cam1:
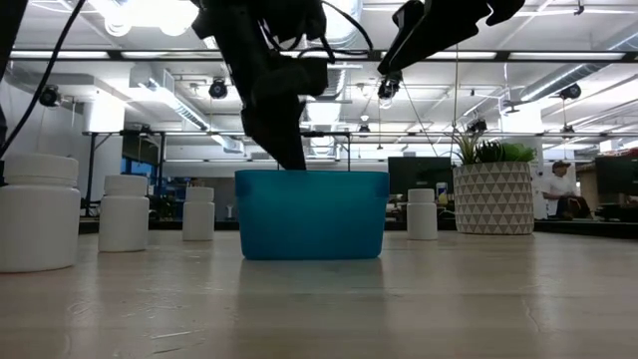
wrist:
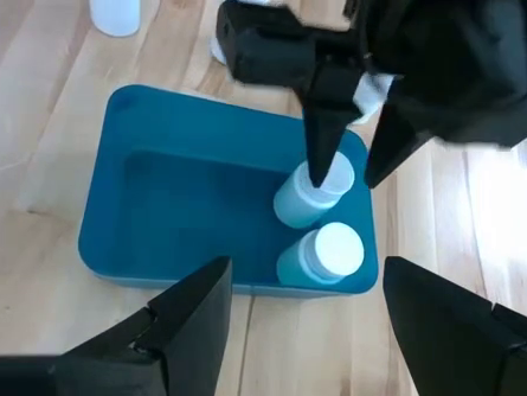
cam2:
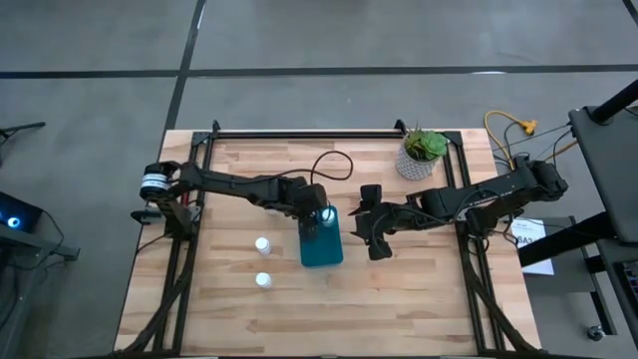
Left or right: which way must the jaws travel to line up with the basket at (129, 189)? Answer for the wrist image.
left
